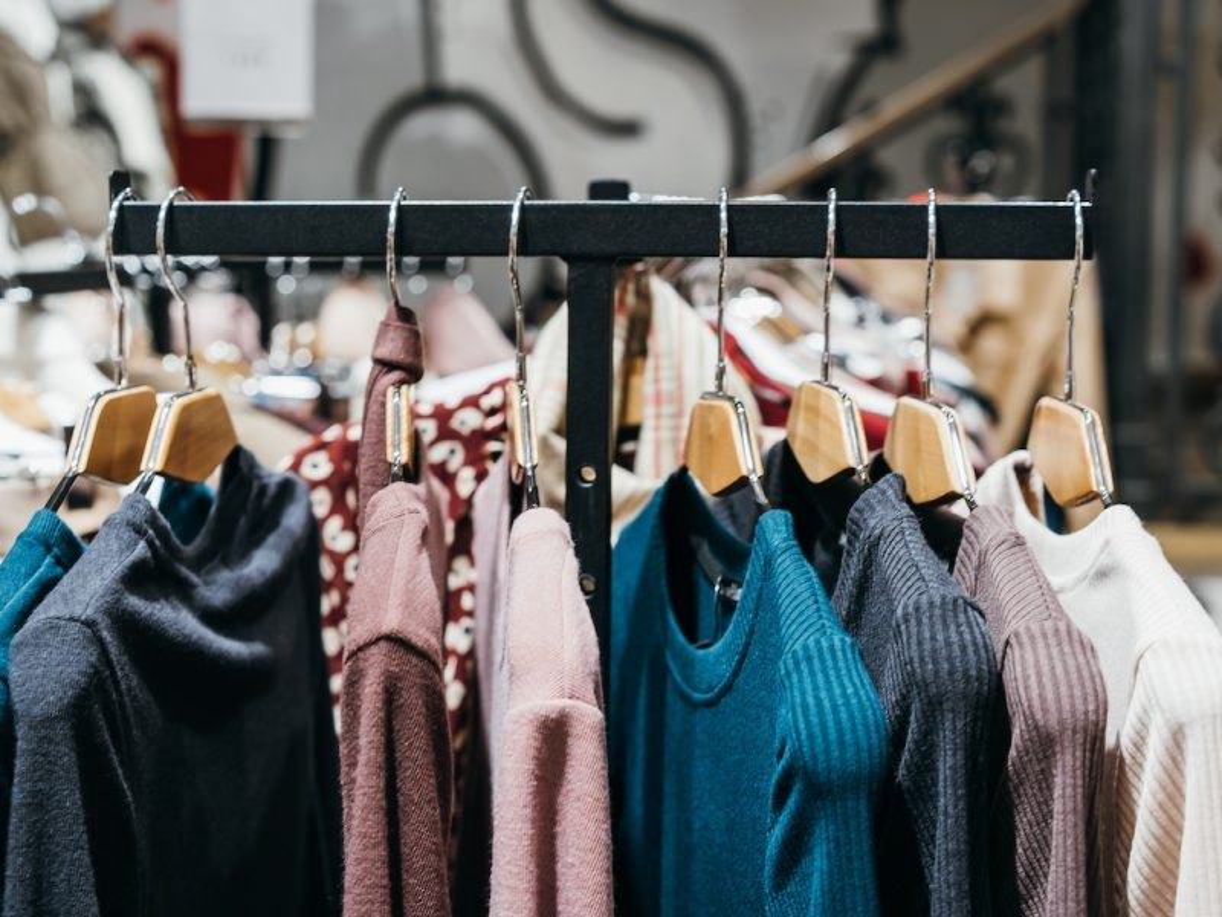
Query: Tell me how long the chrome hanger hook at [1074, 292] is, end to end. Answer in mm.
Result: 111 mm
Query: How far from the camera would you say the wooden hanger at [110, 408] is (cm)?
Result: 99.1 cm
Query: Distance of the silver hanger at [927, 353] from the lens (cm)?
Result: 100.7 cm
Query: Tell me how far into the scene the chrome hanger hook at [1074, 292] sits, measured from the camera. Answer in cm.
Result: 98.9 cm
